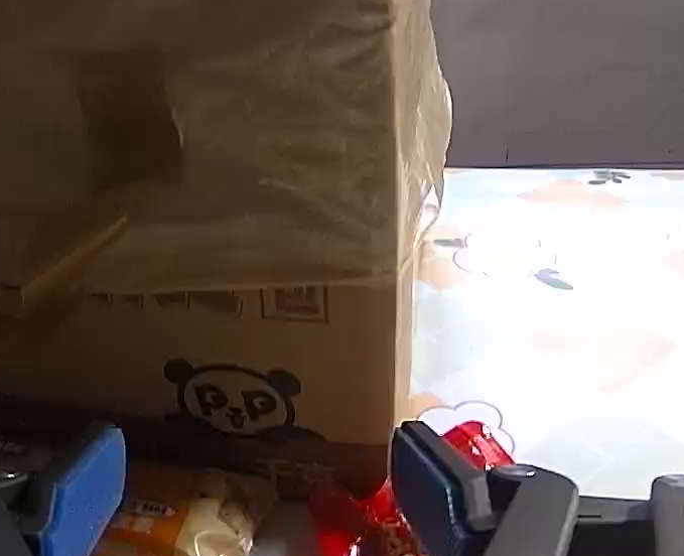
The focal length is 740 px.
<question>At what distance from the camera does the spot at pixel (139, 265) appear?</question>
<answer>About 0.216 meters</answer>
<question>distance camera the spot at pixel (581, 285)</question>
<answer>About 0.383 meters</answer>
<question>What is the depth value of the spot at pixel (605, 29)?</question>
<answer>About 1.491 meters</answer>
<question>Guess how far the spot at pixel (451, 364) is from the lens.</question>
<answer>About 0.338 meters</answer>
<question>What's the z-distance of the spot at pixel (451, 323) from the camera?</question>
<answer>About 0.364 meters</answer>
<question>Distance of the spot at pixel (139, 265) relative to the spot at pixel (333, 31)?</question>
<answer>About 0.090 meters</answer>
